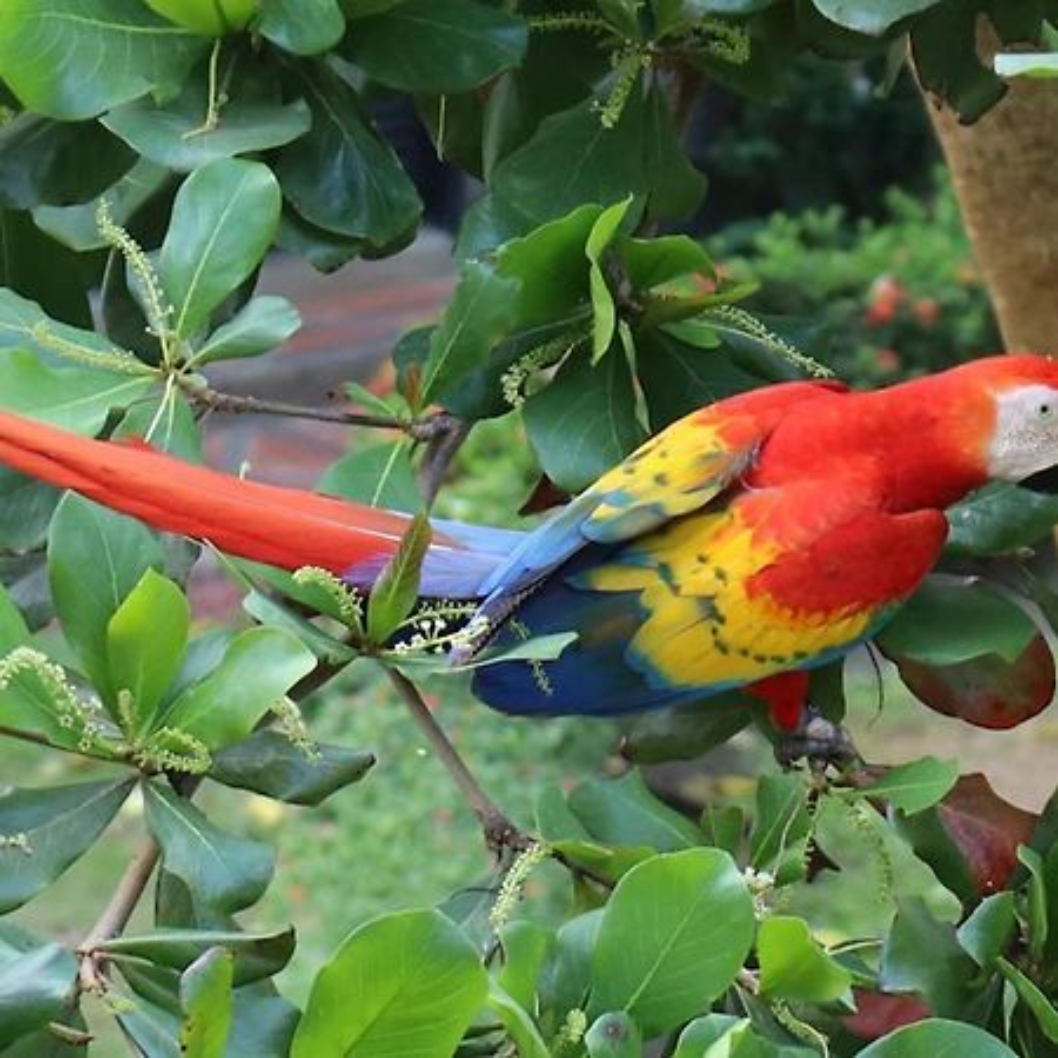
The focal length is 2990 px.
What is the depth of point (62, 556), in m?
1.796
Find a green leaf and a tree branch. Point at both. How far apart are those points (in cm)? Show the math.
Green leaf: pixel (198, 139), depth ≈ 195.9 cm
Tree branch: pixel (459, 769), depth ≈ 192.1 cm
Offset across the image ≈ 44.4 cm
Depth offset = 195.9 - 192.1 = 3.8 cm
Total distance = √(offset across the image² + depth offset²) = √(44.4² + 3.8²) = 44.6 cm
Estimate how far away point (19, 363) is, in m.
1.891
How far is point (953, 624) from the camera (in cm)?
200.2
